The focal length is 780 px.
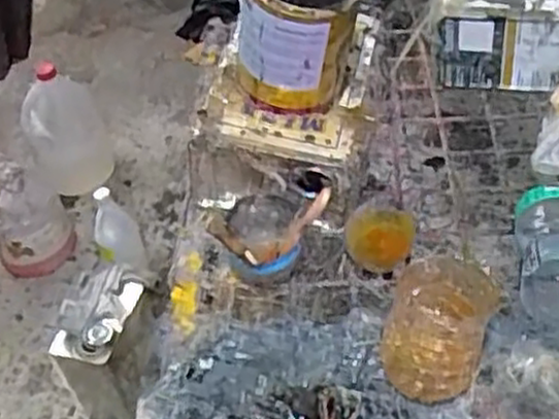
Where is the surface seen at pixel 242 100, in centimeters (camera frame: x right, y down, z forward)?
(-3.5, -10.5, 74.6)

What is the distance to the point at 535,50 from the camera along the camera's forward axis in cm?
83.2

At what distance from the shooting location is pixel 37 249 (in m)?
1.70

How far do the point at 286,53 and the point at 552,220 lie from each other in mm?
288

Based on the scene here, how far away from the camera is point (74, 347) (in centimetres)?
134.7

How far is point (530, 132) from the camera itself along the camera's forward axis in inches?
35.12

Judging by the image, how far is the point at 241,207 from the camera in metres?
0.78

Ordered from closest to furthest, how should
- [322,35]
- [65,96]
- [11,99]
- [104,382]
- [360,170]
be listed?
1. [322,35]
2. [360,170]
3. [104,382]
4. [65,96]
5. [11,99]

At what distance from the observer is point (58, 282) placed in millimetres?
1775

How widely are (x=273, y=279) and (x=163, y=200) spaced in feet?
3.96

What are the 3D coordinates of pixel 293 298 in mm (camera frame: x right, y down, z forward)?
(14, 81, 736)

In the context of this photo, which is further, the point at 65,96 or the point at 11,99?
the point at 11,99

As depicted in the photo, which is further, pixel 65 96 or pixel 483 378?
pixel 65 96

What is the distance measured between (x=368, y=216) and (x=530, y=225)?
15.6 centimetres

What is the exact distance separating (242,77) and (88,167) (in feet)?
3.93

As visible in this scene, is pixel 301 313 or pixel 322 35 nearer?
pixel 322 35

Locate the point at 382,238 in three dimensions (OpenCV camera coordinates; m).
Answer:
(0.097, 0.027, 0.734)

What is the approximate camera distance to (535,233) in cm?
70.8

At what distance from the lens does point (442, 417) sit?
63.5cm

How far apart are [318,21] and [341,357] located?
289 millimetres

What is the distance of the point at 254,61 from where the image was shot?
70.3 cm

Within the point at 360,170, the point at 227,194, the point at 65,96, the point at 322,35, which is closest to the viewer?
the point at 322,35
